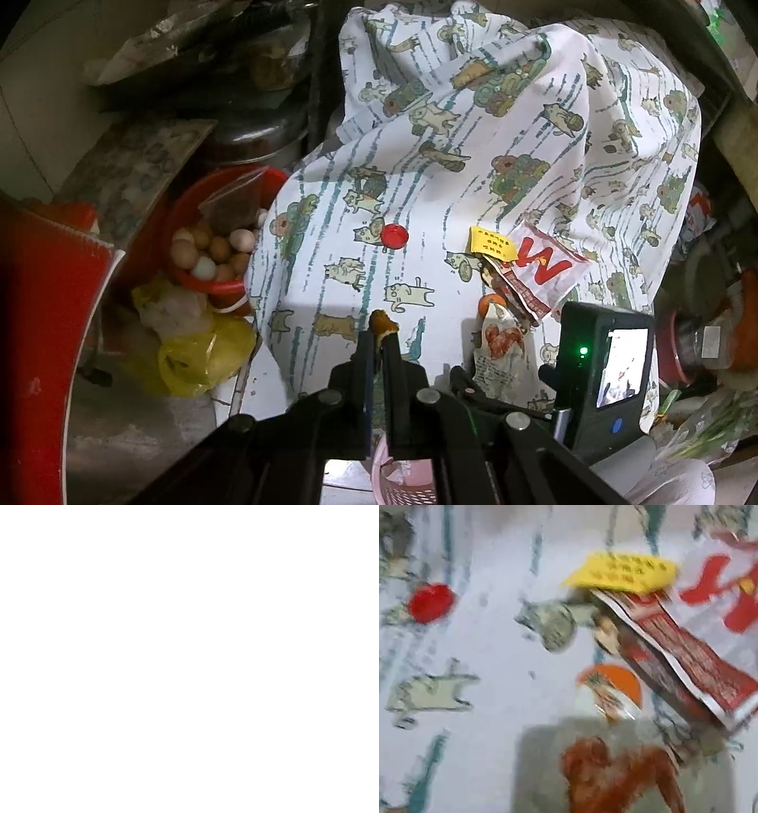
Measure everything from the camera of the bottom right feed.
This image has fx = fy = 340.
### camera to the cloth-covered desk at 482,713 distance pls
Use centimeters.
15.9 centimeters from the camera.

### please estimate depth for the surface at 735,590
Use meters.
Somewhere near 0.161 meters.

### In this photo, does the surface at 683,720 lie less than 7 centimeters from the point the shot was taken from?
no

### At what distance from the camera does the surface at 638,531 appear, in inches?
It's 8.4 inches away.

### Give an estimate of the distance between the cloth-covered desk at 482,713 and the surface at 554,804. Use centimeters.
Roughly 5.7 centimeters.

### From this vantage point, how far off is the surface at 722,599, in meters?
That's 0.163 meters.

